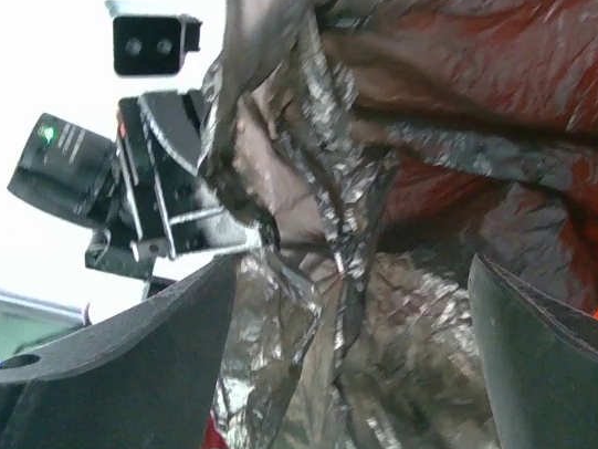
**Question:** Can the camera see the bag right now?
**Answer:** yes

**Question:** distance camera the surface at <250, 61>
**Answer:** 6.1 inches

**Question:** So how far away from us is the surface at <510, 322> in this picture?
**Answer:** 4.2 inches

